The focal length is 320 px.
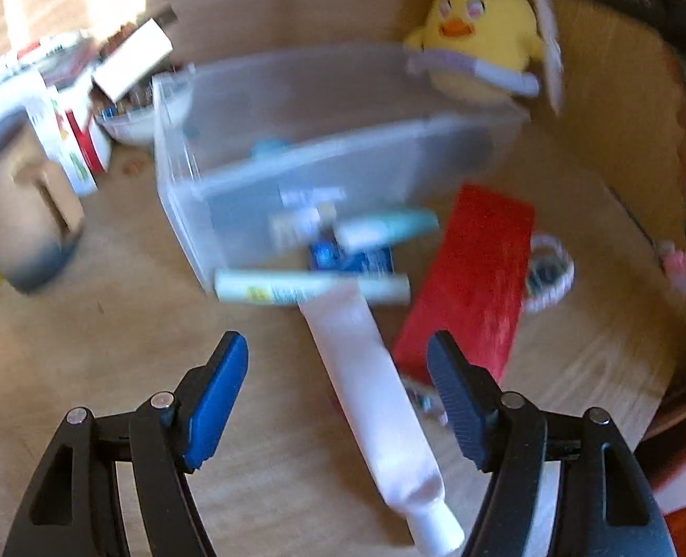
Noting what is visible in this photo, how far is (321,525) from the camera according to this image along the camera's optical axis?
114mm

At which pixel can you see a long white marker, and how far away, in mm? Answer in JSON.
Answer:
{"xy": [313, 288], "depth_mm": 170}

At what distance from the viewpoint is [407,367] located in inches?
5.65

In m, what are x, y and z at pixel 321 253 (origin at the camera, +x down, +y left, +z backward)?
(-0.015, 0.013, -0.190)

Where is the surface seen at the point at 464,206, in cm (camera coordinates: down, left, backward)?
(-4.4, -7.6, -18.6)

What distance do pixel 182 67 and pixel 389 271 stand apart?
0.28m

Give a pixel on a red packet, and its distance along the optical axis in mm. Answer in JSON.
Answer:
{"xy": [469, 277], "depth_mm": 159}

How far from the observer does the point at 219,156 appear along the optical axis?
24.8 cm

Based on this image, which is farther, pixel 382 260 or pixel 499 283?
pixel 382 260

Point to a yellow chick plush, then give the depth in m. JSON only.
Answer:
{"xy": [485, 38], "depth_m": 0.247}

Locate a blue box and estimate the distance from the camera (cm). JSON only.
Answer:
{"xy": [354, 259], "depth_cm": 18.9}

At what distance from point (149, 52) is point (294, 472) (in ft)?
1.06

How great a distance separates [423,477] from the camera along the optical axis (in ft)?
0.39

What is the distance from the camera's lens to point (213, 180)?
0.402 ft

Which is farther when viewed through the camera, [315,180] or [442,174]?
[442,174]

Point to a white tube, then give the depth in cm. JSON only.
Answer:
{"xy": [375, 403], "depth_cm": 13.4}

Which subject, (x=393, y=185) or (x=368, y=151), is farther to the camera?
(x=393, y=185)

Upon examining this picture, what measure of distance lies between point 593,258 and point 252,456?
291mm

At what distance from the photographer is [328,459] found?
0.13 meters

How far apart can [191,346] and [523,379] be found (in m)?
0.19

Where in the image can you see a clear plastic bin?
[286, 137]

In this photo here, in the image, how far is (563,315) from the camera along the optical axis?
183 mm

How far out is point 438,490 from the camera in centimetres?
11.2
